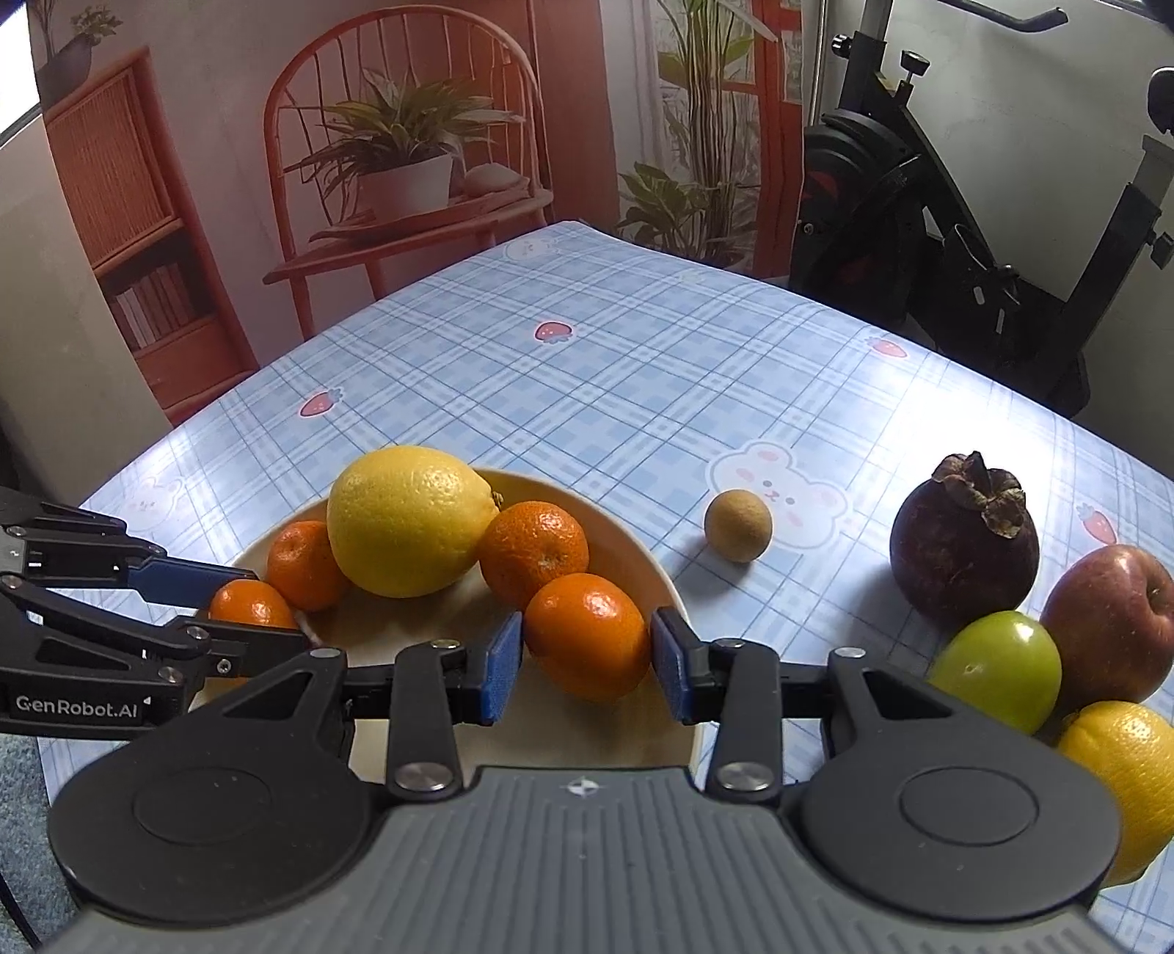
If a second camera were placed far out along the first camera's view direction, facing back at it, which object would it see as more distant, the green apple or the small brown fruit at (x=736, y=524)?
the green apple
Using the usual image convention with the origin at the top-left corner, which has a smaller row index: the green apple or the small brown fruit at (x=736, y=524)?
the small brown fruit
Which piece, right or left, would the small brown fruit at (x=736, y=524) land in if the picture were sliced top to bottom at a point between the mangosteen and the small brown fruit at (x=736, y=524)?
left
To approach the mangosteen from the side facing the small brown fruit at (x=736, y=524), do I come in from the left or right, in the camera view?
left
